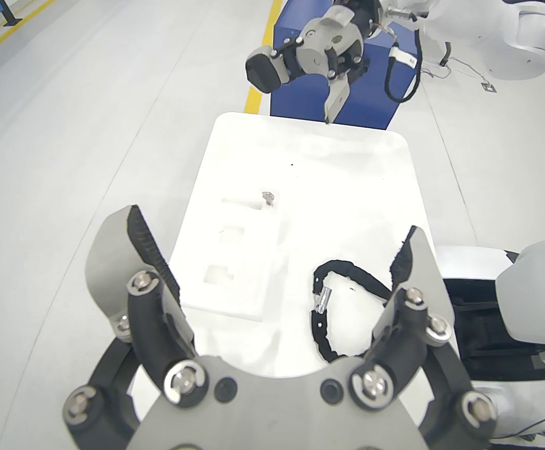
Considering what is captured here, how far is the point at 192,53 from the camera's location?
1985 millimetres

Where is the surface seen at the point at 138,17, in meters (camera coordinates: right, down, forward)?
(-1.299, -1.991, 2.247)

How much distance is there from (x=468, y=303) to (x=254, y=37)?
8.212ft

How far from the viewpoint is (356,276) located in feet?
1.710

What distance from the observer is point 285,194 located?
2.080 feet

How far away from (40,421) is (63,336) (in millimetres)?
309

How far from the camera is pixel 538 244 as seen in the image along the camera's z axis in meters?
0.473

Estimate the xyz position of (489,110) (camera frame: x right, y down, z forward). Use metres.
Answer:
(1.788, -0.937, 1.870)

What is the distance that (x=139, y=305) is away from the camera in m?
0.078

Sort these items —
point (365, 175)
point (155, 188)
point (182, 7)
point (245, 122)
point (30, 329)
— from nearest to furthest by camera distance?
point (365, 175) → point (245, 122) → point (30, 329) → point (155, 188) → point (182, 7)

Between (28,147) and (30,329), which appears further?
(28,147)

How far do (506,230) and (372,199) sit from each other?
4.269 feet

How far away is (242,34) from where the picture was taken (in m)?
2.160

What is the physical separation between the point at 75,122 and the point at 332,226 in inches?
72.58

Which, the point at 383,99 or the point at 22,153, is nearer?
the point at 383,99

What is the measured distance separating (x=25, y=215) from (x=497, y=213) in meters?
2.630

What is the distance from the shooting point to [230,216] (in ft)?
1.836

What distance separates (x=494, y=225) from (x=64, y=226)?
7.623 feet

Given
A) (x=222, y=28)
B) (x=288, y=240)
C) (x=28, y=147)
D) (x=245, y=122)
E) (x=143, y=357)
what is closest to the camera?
(x=143, y=357)

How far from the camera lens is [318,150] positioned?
0.716 metres

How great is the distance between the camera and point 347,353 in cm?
46.2

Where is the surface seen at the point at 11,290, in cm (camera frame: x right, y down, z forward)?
(-117.3, 29.6, 107.8)

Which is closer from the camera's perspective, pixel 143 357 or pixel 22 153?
pixel 143 357
